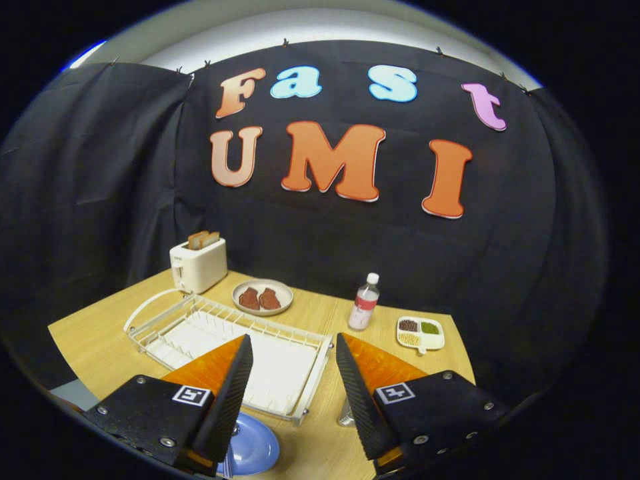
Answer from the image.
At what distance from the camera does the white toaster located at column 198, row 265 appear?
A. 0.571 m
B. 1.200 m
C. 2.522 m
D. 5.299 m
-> A
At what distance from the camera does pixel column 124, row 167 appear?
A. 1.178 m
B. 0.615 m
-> B
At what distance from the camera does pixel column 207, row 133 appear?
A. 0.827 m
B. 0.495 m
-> A
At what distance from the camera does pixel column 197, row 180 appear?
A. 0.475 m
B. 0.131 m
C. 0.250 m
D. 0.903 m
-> D
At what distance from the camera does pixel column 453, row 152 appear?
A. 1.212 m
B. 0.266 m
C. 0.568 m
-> C
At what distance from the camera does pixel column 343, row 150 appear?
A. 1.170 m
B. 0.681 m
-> B
